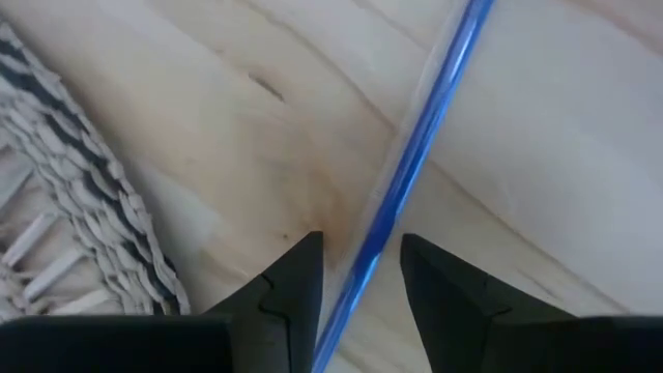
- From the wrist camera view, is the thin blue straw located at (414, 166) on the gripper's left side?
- no
